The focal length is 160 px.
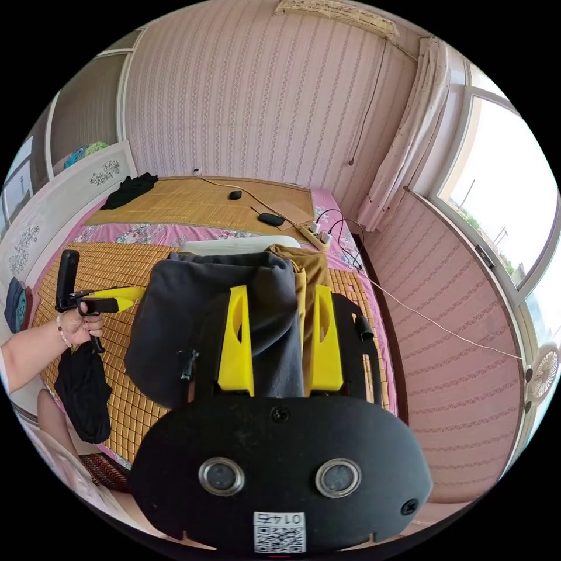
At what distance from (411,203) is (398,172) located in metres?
0.266

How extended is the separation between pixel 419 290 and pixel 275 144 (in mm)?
1621

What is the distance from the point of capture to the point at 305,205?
1.113m

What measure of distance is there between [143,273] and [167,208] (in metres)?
0.584

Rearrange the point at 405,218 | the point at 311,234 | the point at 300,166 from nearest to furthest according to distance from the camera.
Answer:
1. the point at 311,234
2. the point at 405,218
3. the point at 300,166

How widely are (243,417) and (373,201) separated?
160.0 cm

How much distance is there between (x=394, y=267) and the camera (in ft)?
3.796

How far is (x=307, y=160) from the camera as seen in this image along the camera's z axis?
120.3cm

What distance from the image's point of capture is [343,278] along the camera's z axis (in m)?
0.686

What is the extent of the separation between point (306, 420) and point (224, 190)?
1379 mm

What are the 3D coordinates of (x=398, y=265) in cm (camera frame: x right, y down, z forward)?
(95.8, -17.1, 111.0)

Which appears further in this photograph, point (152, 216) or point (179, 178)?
point (179, 178)

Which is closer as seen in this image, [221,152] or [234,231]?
[234,231]

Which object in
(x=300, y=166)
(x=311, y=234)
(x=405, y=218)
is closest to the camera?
(x=311, y=234)

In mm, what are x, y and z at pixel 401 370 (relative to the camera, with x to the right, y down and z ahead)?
(866, 594, 883)

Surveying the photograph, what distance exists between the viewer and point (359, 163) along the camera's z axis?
3.740ft

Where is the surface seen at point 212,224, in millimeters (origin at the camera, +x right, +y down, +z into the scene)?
(-358, -328, 796)

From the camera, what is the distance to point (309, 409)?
45mm

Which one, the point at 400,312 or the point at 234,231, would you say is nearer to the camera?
the point at 234,231

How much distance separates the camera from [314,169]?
1.263 metres

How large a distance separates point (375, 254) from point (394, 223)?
0.363 metres

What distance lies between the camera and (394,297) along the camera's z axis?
1.128 metres

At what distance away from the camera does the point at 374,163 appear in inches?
43.42
